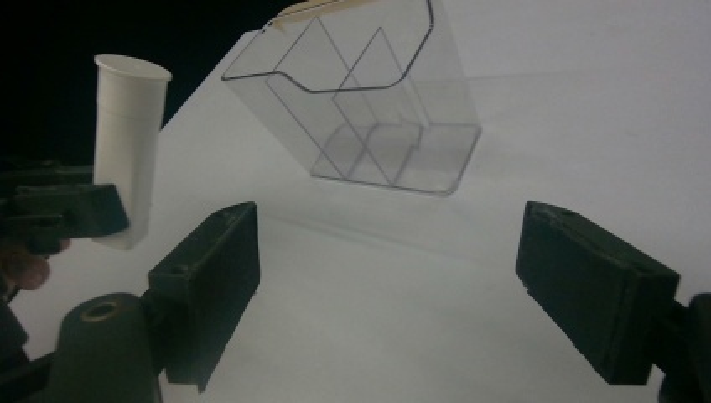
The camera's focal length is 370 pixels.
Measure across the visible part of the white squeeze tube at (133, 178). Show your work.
Real size ~ 8.8 cm
Opposite edges: (133, 57), (133, 245)
Apparent size = 245 - 57 = 188 px
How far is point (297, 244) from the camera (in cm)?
25.8
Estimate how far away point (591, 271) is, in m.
0.070
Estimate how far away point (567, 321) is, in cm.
7.8
